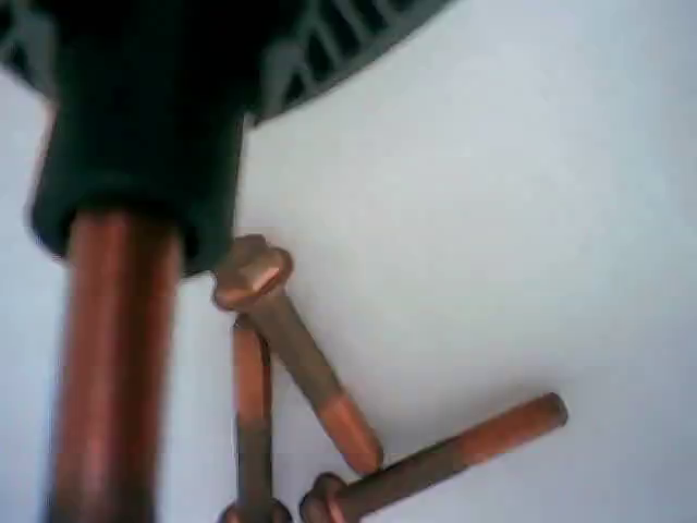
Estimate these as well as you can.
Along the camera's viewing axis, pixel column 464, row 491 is 20.3 cm out.
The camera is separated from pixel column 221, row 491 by 19.6 cm.
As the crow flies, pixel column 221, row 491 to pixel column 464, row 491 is 9.8 cm.
